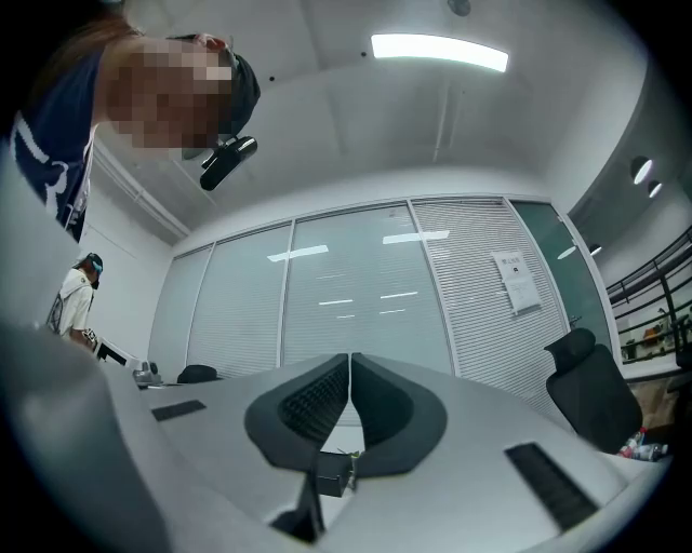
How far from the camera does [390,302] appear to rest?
102.1 cm

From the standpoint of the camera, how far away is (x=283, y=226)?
4.900 feet

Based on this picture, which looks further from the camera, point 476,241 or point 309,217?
point 309,217

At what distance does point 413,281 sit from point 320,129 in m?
2.17

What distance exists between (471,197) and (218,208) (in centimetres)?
317.8

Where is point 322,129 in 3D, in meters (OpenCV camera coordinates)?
(-0.343, -1.873, 1.672)

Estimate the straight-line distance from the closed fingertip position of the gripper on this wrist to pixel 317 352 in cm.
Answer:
98.0

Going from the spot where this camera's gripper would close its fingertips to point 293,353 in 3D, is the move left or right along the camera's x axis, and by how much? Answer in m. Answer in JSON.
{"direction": "left", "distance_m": 0.359}

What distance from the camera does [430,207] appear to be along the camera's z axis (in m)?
1.32

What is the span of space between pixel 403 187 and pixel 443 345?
142.9 cm

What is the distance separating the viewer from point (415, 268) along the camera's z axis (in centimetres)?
109.1

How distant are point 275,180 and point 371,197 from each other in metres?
1.39

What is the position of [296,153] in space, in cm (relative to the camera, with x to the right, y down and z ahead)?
(-72.9, -167.6, 190.2)

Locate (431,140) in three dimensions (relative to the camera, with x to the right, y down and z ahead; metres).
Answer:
(1.147, -1.869, 1.756)

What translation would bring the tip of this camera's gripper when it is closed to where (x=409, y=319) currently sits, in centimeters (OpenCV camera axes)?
(37.5, 22.1, 85.0)

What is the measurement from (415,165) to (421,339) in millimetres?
1837

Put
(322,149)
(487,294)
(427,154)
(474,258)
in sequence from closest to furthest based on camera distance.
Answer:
1. (487,294)
2. (474,258)
3. (427,154)
4. (322,149)

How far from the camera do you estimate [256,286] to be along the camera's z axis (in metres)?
1.24

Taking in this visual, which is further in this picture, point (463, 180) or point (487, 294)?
point (463, 180)

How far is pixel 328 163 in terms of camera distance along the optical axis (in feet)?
6.14

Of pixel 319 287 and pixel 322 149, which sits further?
pixel 322 149

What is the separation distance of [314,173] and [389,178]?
3.077ft

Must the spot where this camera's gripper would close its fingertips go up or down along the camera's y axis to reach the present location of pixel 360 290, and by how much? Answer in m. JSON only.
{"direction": "down", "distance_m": 0.049}

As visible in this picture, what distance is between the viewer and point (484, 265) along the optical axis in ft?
3.30

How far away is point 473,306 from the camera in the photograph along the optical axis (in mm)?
909

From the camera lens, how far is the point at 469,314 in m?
0.89

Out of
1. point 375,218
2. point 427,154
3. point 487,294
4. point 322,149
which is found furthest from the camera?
point 322,149
